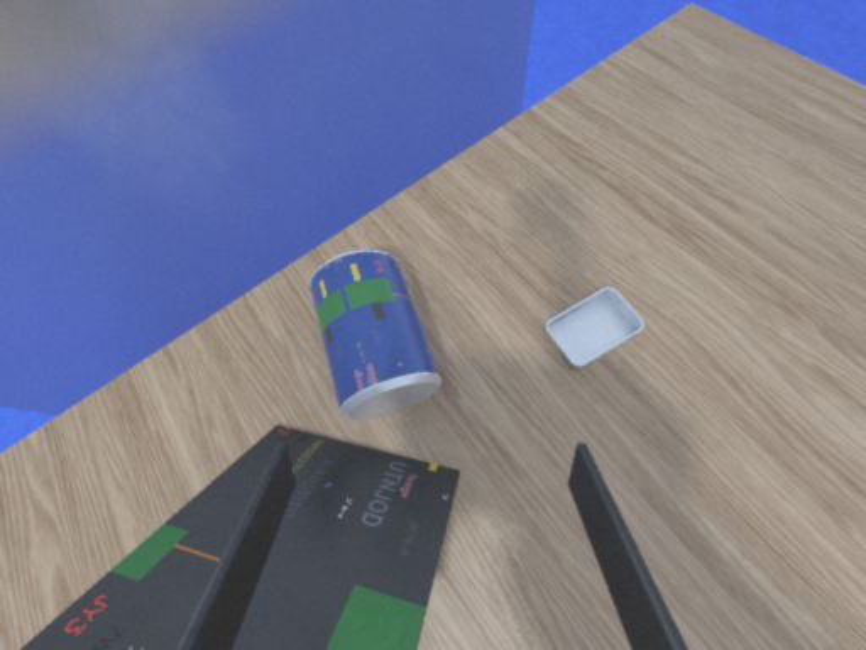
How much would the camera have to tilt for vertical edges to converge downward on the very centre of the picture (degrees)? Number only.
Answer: 23
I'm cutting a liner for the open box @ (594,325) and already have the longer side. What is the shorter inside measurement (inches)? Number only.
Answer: 1.6
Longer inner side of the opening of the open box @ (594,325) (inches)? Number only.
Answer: 2.5
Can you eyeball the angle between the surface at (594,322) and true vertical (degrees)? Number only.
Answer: 90
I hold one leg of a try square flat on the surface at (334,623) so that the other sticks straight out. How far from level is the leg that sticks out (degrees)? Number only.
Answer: 40
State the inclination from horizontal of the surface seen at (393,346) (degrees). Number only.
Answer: 24
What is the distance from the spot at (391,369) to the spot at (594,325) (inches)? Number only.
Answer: 6.9
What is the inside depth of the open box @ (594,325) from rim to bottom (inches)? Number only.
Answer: 0.5
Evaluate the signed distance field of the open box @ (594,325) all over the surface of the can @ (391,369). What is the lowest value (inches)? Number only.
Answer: 3.7
